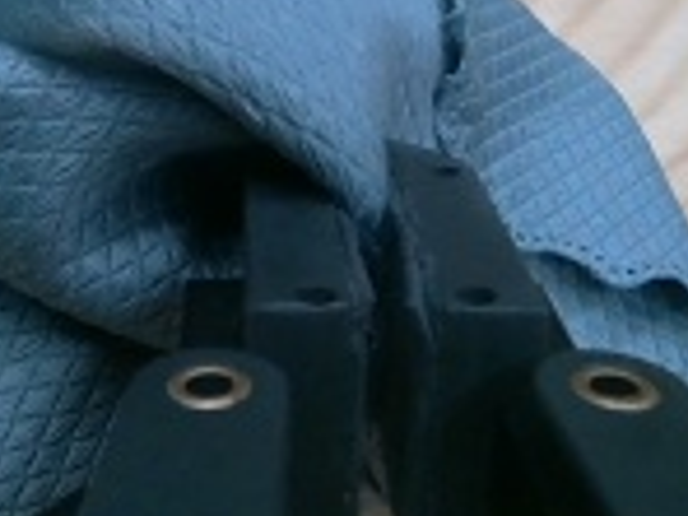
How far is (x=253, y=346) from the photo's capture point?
78mm

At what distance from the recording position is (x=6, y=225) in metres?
0.091

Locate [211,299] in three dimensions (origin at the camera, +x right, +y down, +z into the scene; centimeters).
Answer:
(-1.2, 0.4, 9.0)

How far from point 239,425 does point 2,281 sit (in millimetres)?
44

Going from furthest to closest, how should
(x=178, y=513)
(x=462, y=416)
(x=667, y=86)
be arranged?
(x=667, y=86) > (x=462, y=416) > (x=178, y=513)

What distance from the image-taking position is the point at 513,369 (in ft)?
0.262

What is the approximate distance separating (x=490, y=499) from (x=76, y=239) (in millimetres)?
43

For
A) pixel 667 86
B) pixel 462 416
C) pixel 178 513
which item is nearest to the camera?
pixel 178 513

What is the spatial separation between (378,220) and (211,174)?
0.017 metres

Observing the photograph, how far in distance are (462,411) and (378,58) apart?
40 mm

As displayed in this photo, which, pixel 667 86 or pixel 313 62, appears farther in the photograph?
pixel 667 86

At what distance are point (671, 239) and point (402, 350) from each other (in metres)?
0.058

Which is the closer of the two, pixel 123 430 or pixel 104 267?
pixel 123 430

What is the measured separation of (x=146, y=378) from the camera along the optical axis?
0.071m

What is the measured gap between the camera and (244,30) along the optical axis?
0.298ft

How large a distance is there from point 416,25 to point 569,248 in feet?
0.106

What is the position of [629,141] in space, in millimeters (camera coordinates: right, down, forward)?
(39, -16, 141)

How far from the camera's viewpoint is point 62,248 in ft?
0.302

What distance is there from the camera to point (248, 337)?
7.8 cm

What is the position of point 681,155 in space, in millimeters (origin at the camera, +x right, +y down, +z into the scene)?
(54, -17, 169)

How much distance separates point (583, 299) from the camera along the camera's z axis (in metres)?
0.125

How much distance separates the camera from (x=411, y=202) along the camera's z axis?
0.095 metres
